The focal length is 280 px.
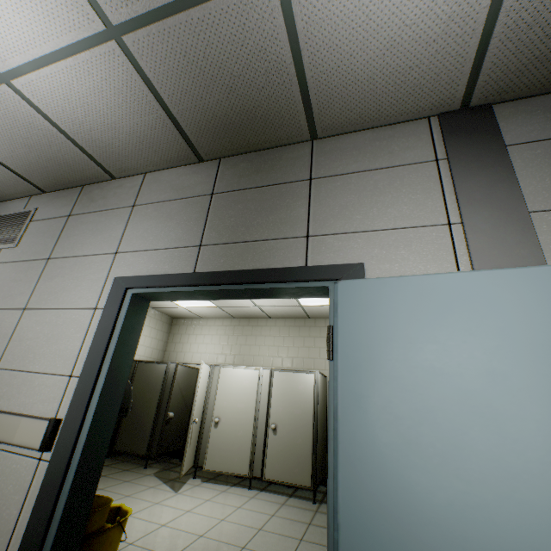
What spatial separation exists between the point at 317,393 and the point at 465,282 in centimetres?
419

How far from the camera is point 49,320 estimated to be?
2217 mm

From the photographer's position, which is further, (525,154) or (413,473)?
(525,154)

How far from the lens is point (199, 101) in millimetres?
1940

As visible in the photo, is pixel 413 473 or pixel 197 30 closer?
pixel 413 473

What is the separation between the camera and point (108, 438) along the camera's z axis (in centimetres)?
183

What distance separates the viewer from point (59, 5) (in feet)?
4.96

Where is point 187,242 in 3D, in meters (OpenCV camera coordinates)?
(-0.68, -0.25, 2.12)

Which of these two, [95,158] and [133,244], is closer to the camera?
[133,244]

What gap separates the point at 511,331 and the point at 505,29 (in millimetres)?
1561

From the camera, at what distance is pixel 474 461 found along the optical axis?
1.02 m

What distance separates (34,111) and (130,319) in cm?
179

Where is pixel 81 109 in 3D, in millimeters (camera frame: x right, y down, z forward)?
(-1467, -1252, 2082)

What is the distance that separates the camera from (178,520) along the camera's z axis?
3311mm

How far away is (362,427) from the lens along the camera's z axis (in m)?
1.19

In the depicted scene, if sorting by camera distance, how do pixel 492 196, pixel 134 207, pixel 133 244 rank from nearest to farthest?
pixel 492 196, pixel 133 244, pixel 134 207

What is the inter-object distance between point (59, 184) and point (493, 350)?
3855 millimetres

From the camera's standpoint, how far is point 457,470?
102cm

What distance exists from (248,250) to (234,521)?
359cm

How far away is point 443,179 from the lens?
1688 mm

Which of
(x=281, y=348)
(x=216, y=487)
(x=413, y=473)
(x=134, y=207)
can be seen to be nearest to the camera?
(x=413, y=473)

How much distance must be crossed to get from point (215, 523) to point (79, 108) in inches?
177

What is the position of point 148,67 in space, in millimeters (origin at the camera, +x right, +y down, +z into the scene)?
(-814, -1332, 1766)
